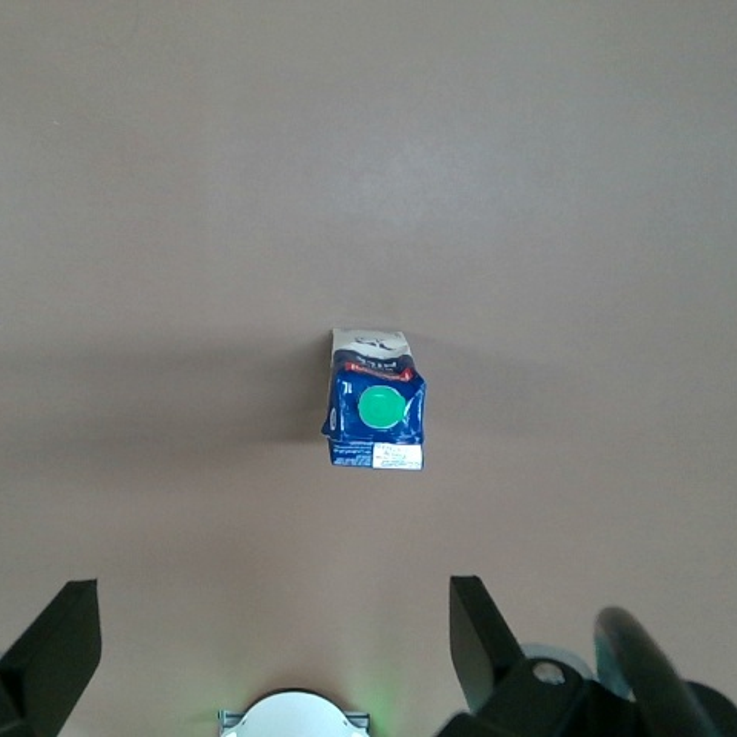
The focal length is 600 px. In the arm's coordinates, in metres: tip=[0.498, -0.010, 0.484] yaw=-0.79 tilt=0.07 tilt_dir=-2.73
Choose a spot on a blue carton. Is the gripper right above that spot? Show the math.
Blue carton: at (373, 426)
Spot straight below the gripper: (311, 342)
Gap right in the image ≈ 0.052 m
Gap up in the image ≈ -0.037 m
Image right, in the arm's axes = (cos(yaw), sin(yaw)) = (cos(-0.79), sin(-0.79)) = (0.704, -0.710)
Image up, in the arm's axes = (-sin(yaw), cos(yaw)) = (0.710, 0.704)
Move = gap right · image right + gap up · image up = 0.052 · (0.704, -0.710) + (-0.037) · (0.710, 0.704) = (0.010, -0.063) m
New position = tip + move = (0.498, -0.010) + (0.010, -0.063) = (0.508, -0.073) m
Length of the move = √(0.010² + (-0.063)²) = 0.064 m
Lined up (within 0.02 m)? 0.064 ≥ 0.02, so no
